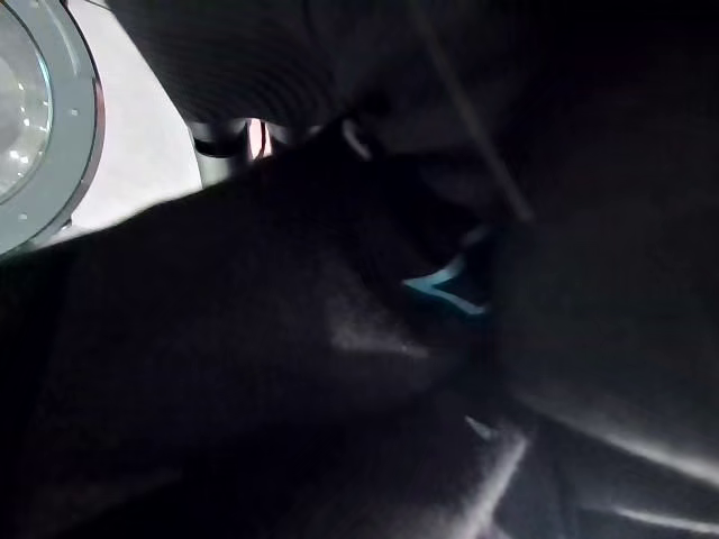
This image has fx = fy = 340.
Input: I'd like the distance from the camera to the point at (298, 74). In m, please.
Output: Depth: 0.066 m.
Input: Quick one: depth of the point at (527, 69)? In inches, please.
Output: Roughly 1.7 in.
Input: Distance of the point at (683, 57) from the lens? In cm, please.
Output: Its depth is about 3.2 cm.
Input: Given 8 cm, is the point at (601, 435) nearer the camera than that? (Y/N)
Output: Y
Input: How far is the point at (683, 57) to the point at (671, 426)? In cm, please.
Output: It's about 4.2 cm.
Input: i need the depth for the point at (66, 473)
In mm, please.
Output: Approximately 36 mm.
